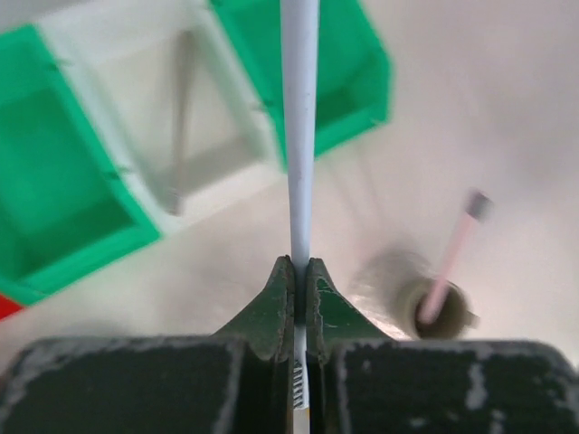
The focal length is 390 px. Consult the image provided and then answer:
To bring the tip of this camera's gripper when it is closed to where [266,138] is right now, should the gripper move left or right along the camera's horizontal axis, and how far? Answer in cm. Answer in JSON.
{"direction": "left", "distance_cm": 2.4}

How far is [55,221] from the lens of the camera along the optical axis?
1.157 feet

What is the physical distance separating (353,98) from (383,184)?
9.5cm

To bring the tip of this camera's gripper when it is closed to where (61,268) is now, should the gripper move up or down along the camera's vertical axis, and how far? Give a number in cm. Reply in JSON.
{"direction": "down", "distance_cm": 2.3}

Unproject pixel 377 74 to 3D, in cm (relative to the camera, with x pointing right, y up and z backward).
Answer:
(7.9, 12.7, -34.3)

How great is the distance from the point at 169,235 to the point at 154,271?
0.119 ft

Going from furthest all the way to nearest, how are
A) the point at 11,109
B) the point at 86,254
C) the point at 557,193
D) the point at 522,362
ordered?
the point at 557,193
the point at 11,109
the point at 86,254
the point at 522,362

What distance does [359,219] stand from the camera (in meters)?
0.41

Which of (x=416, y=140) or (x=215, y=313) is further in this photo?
(x=416, y=140)

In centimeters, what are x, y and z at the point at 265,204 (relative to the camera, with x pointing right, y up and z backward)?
(-2.3, 1.2, -38.9)

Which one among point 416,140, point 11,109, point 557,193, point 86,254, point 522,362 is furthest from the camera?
point 557,193

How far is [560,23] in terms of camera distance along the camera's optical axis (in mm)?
454

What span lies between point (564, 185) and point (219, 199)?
16.10 inches

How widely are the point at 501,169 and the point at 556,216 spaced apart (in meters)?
0.09

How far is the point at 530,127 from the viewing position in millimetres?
444

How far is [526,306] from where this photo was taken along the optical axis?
17.31 inches

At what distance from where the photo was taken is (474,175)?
43.0 centimetres

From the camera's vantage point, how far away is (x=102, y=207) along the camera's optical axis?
359mm

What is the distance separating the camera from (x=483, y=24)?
1.428 ft

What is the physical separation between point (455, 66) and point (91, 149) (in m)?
0.38

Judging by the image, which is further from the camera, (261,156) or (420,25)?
(420,25)

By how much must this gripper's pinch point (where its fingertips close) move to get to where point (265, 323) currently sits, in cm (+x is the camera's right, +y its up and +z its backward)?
(-1.0, -0.5, 6.5)

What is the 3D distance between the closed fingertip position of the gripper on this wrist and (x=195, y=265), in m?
0.25

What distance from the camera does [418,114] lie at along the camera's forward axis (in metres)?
0.42

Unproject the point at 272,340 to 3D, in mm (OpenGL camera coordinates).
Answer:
(-3, -23, -73)

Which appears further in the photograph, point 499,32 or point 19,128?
point 499,32

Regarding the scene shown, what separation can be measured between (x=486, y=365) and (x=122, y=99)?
0.39 metres
